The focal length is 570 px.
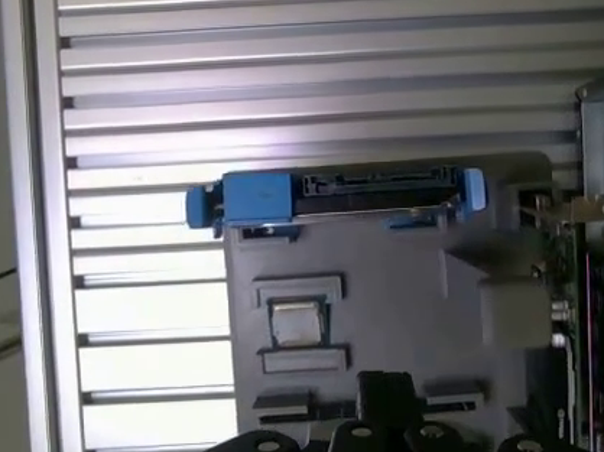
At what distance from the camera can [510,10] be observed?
14.26 inches

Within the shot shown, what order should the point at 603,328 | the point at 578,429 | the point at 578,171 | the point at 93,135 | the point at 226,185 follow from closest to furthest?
the point at 226,185 → the point at 578,429 → the point at 603,328 → the point at 578,171 → the point at 93,135

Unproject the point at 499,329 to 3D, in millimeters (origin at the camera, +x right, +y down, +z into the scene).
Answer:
(82, 43, 231)

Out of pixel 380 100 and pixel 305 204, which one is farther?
pixel 380 100

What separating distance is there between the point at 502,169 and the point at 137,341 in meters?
0.266

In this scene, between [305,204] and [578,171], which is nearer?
[305,204]

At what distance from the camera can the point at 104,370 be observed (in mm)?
393

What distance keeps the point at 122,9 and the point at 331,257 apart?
214mm

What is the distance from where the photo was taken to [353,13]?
37.0 centimetres

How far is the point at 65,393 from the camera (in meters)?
0.394

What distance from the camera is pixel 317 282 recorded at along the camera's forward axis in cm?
36.1

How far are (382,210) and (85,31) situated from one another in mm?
267

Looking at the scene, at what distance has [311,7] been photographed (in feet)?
1.220

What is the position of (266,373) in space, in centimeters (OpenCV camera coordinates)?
(-2.2, 9.5, 37.4)

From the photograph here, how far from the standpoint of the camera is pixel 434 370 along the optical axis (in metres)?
0.368

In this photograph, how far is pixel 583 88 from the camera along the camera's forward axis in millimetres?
345

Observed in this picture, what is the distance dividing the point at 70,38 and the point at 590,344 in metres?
0.394

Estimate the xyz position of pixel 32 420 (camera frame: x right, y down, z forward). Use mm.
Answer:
(-179, 130, 395)

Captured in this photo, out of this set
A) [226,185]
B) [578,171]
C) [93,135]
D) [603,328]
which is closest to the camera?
[226,185]

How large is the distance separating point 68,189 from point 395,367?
24.6 centimetres

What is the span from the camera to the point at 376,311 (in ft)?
1.213

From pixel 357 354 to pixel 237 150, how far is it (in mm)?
155
